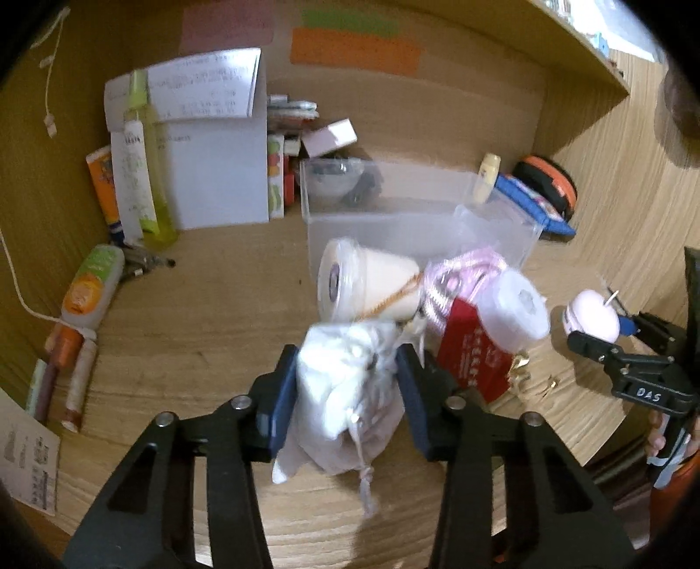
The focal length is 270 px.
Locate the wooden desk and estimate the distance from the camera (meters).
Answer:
(197,307), 0.212 meters

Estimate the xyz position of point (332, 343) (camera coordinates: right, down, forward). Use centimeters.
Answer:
(-0.7, 2.5, 11.0)

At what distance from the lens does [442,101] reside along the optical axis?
377 mm

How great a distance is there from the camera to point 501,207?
30.2cm

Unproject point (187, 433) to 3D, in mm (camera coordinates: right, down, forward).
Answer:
(-51, 47, 63)

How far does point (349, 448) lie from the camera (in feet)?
0.33

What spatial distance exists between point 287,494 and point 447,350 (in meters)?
0.14

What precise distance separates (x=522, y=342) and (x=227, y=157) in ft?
1.13

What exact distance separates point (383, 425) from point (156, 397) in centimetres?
15.8

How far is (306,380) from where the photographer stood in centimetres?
9.9

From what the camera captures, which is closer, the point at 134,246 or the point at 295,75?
the point at 134,246

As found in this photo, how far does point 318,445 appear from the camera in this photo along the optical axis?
0.10m

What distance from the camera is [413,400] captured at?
0.272 ft

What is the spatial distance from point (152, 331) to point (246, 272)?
0.11 m

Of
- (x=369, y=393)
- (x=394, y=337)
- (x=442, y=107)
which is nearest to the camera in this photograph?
(x=369, y=393)

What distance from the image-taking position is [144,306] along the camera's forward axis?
202mm

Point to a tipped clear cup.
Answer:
[364, 285]

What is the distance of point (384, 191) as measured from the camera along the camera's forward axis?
363mm

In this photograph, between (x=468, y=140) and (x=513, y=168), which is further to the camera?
(x=513, y=168)

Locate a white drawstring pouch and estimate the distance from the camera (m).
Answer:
(345, 388), 0.096 m
